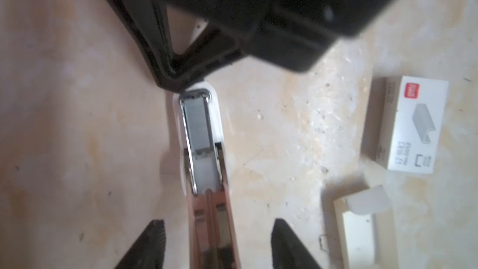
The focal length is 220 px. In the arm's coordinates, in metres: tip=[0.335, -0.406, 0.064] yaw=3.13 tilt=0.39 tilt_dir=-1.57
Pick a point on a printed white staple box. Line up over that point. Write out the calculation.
Printed white staple box: at (409, 123)
Where the gripper would land: (215, 208)
Gap right in the picture ~ 0.117 m
Gap up in the picture ~ 0.038 m
Picture right, in the arm's axes = (cos(yaw), sin(yaw)) = (cos(3.13), sin(3.13)) = (-1.000, 0.012)
Picture up, in the arm's axes = (-sin(yaw), cos(yaw)) = (-0.012, -1.000)
Move = gap right * picture right + gap up * picture up = 0.117 * (-1.000, 0.012) + 0.038 * (-0.012, -1.000) = (-0.117, -0.037) m
Target = tip + move = (0.335, -0.406) + (-0.117, -0.037) = (0.218, -0.443) m
Distance to move = sqrt((-0.117)**2 + (-0.037)**2) = 0.123 m
Lined up to begin with (within 0.02 m)? 0.123 >= 0.02, so no
